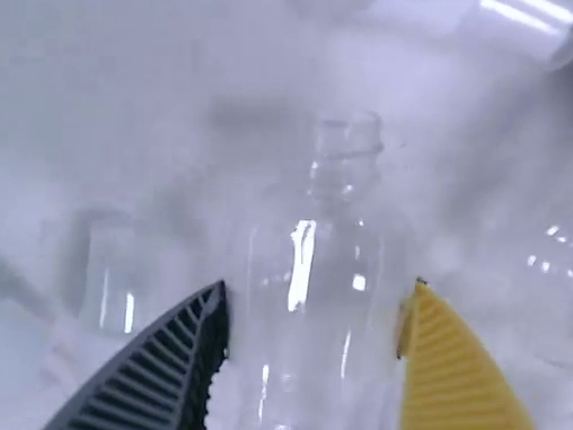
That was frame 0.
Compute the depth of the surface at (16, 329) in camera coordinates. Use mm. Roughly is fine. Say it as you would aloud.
One hundred forty-three millimetres

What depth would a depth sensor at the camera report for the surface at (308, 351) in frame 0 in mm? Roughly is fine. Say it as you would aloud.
One hundred thirty-eight millimetres

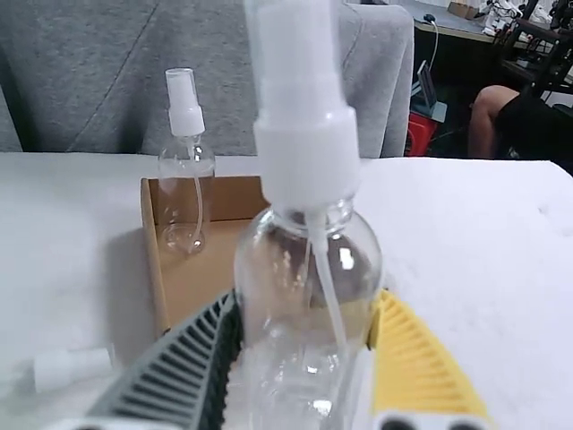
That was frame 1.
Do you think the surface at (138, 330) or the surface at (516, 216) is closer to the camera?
The surface at (138, 330)

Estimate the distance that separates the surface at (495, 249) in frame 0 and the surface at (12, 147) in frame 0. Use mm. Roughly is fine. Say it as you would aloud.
One hundred twenty-three millimetres

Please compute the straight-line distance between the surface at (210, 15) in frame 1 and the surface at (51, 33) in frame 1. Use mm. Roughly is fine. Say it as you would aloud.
One hundred sixty-seven millimetres

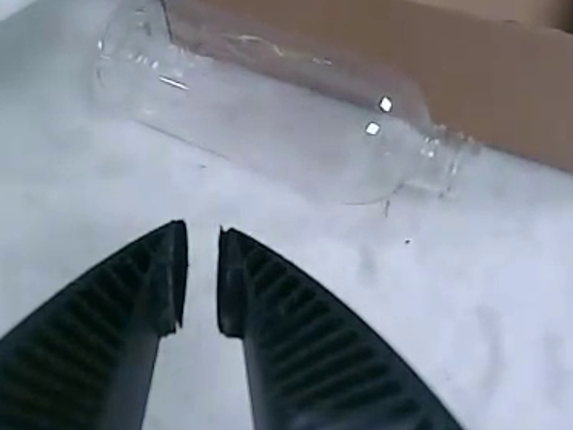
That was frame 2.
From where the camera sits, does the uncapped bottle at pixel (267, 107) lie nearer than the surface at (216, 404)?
No

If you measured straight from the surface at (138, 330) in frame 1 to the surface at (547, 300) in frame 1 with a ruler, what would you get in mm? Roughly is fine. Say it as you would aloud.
Three hundred eighty-five millimetres

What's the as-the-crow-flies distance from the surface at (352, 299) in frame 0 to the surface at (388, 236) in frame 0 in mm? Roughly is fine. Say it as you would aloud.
Nineteen millimetres

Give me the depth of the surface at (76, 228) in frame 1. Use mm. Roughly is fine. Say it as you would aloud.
Three hundred seventy-two millimetres

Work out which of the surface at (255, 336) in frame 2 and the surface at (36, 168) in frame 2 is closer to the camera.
The surface at (255, 336) in frame 2

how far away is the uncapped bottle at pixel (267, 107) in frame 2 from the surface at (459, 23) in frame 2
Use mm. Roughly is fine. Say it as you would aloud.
Seventy-one millimetres

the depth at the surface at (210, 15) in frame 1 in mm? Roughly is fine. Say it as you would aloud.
Four hundred forty-four millimetres

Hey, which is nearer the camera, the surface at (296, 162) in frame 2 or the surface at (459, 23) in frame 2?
The surface at (459, 23) in frame 2

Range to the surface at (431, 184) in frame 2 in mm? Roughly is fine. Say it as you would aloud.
Two hundred thirteen millimetres

